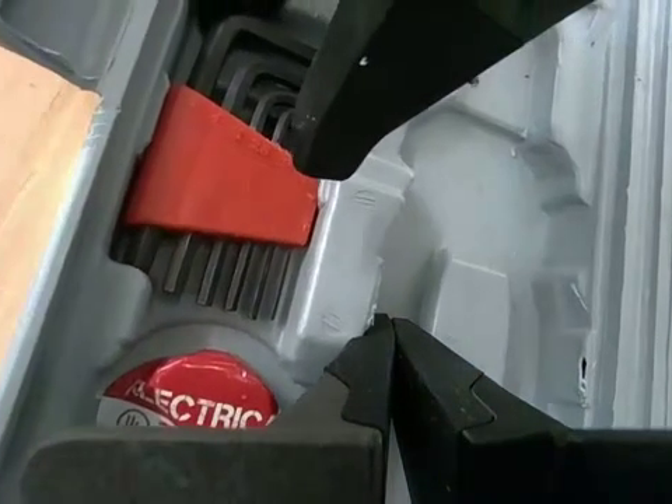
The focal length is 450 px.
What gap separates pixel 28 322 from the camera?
0.074 metres

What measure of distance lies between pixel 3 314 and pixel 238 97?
6.5 cm

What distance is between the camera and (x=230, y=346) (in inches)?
3.76

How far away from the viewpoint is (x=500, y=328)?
0.377 feet

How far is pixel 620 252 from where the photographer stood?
0.116m

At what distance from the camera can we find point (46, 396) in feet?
0.261

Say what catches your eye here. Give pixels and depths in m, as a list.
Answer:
- red holder [223, 179]: 0.095 m

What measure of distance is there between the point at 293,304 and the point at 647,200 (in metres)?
0.099

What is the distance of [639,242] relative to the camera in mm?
117

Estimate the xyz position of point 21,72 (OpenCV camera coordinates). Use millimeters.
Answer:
(-64, -37, 93)

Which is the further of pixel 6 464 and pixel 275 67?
pixel 275 67

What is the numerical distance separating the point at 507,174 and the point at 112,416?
118mm

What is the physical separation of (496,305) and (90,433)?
3.94 inches

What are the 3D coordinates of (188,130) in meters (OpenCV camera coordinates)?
(-0.030, -0.025, 0.094)

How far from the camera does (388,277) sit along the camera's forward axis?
0.114m

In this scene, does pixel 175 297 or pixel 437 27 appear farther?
pixel 175 297

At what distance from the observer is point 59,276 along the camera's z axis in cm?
7.7

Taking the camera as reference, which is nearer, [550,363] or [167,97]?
[167,97]
